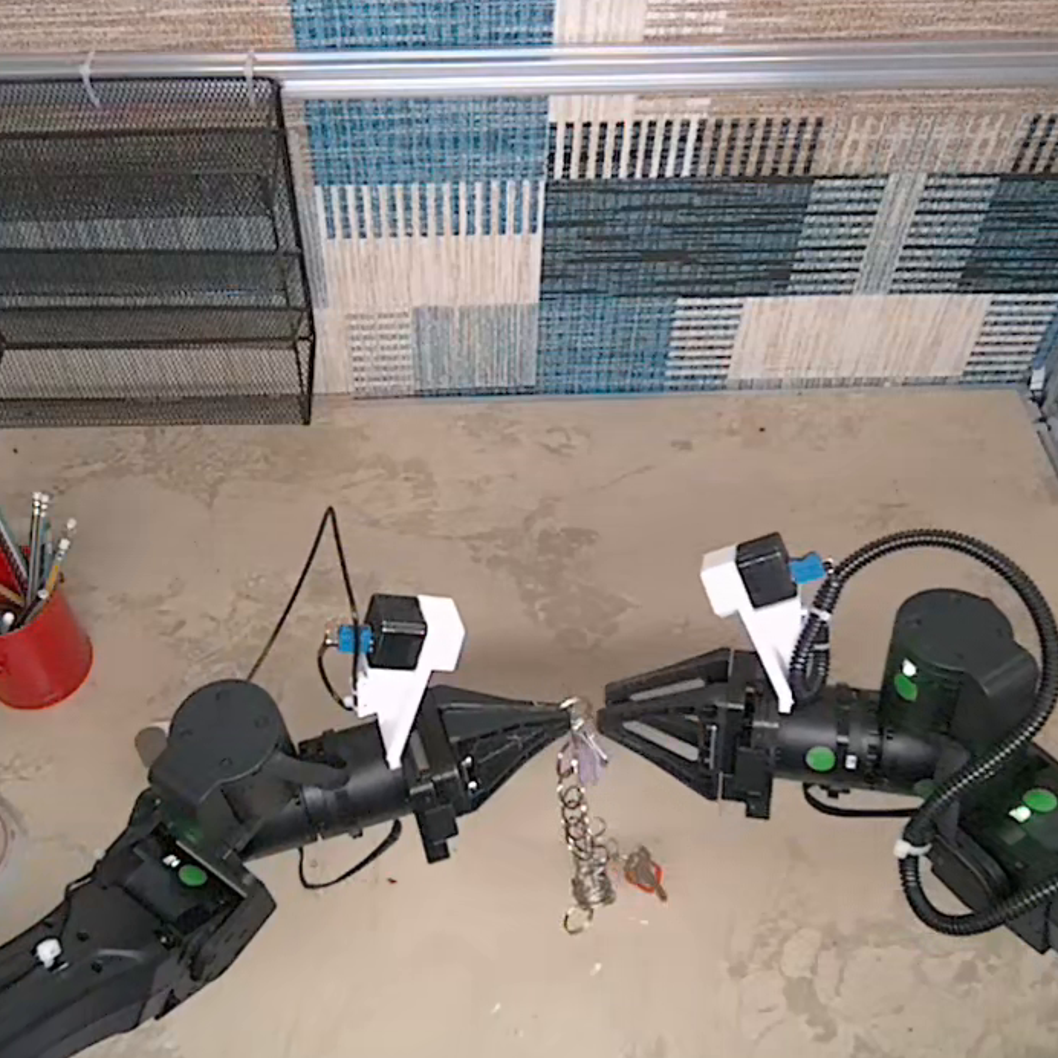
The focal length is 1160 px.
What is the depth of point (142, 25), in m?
0.94
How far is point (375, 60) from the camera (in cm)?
99.4
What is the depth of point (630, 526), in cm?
113.9
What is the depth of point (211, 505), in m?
1.16
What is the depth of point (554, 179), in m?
1.07
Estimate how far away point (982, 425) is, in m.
1.22
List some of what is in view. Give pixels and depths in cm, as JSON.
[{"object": "black wire mesh shelf", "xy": [75, 254], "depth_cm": 111.8}, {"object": "red pencil cup", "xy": [28, 636], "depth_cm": 94.1}]
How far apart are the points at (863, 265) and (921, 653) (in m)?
0.68
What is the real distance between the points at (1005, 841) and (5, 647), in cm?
73.6
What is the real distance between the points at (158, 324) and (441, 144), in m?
0.35
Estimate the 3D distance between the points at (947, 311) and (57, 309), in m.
0.91
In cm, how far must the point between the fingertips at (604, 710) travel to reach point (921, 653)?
19.1
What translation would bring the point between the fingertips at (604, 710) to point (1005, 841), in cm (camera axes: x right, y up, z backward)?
18.3, -4.5, 12.2
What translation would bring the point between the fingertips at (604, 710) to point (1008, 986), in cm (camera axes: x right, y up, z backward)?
31.7, -23.0, -15.7
